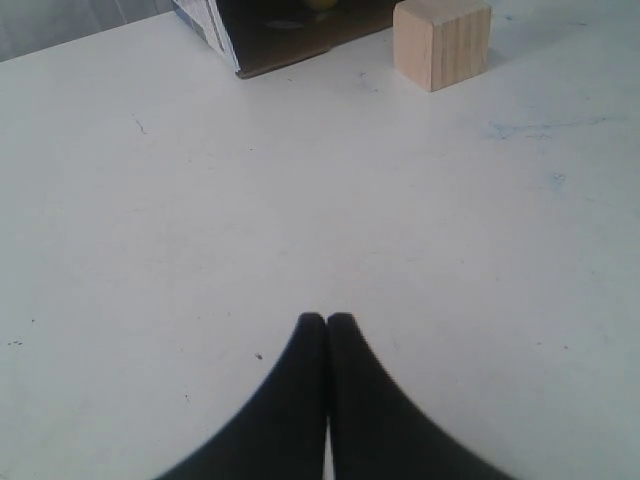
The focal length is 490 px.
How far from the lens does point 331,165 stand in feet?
1.259

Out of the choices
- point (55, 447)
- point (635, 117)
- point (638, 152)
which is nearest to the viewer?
point (55, 447)

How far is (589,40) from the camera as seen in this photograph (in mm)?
490

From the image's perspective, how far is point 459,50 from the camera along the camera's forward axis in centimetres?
43.3

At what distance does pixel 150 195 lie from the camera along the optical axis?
379mm

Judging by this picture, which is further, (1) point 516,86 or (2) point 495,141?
(1) point 516,86

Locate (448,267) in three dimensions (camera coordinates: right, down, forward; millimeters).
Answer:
(78, 30, 294)

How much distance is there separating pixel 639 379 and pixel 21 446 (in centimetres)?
29.6

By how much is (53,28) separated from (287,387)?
703 mm

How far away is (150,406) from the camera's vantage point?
24.9 cm

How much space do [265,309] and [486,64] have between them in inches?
12.55

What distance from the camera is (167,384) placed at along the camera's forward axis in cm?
25.7

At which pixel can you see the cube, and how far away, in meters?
(442, 42), 0.420 meters

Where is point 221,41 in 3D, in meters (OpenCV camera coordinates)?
(-0.095, -0.172, 0.484)

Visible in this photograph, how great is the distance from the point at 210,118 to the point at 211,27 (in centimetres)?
10.1

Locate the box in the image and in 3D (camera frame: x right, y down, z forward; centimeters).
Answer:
(215,25), at (-9.8, -18.3, 47.3)

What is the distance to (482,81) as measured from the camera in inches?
17.86

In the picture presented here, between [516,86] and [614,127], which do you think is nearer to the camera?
[614,127]

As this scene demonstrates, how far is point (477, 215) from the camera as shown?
12.77 inches
